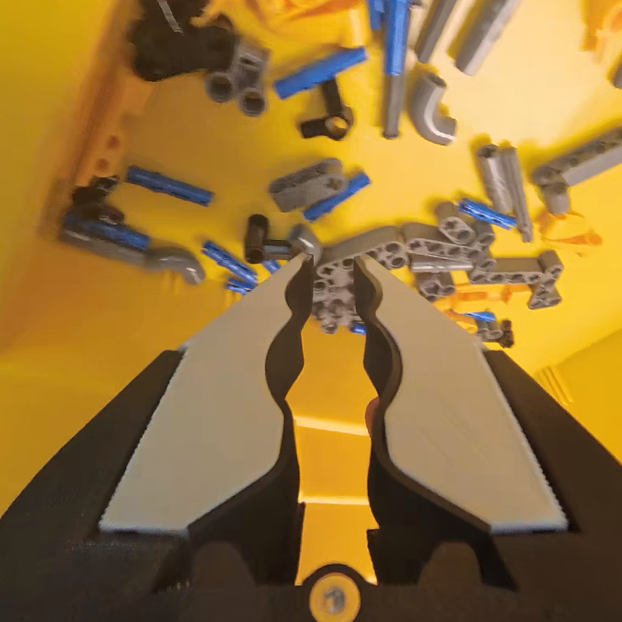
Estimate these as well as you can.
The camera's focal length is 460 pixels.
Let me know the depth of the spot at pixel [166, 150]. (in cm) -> 12.9
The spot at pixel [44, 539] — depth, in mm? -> 64
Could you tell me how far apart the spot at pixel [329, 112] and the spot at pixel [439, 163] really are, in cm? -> 4.1
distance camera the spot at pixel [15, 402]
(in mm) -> 121
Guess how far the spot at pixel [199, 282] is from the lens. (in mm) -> 166
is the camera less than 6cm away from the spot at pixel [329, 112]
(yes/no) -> no
